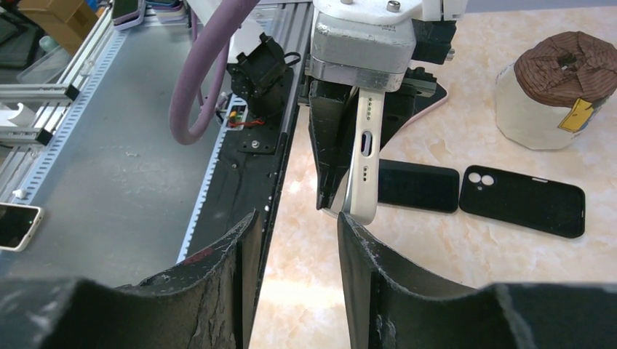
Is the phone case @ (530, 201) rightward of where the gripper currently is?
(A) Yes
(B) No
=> A
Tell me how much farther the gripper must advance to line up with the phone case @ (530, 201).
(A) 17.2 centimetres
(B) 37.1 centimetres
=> A
